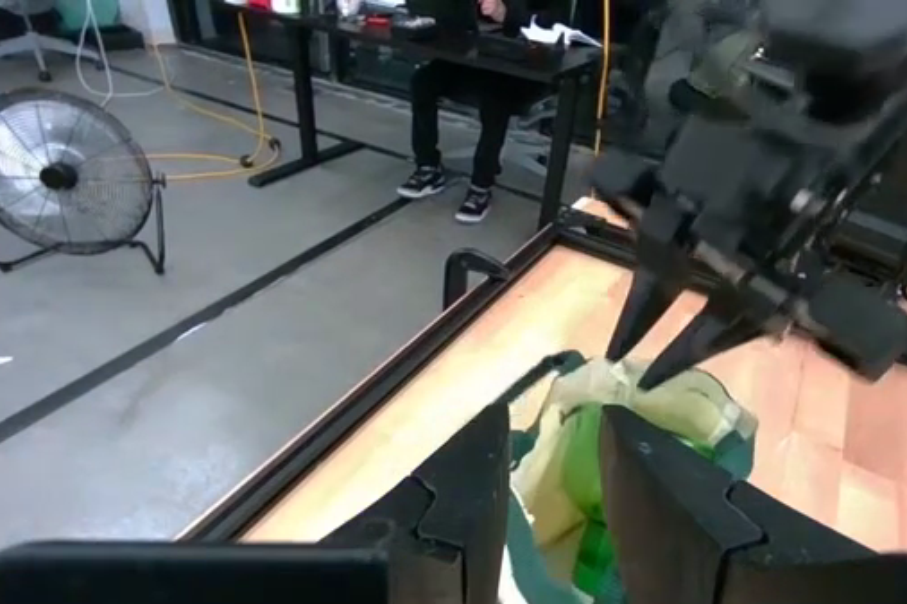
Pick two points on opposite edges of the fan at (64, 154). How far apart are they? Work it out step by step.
Real size ≈ 54.5 cm
Endpoints: (64, 254), (65, 94)
Apparent size = √((65 - 64)² + (254 - 94)²) = 160 px
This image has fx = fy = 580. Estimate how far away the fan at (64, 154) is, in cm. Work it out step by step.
Depth = focal length × real size / apparent size = 580 × 54.5 / 160 = 197.6 cm
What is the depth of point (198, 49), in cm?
476.5
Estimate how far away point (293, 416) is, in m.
1.65
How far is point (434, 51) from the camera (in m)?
2.08
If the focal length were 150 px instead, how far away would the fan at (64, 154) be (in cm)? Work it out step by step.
Depth = focal length × real size / apparent size = 150 × 54.5 / 160 = 51.1 cm
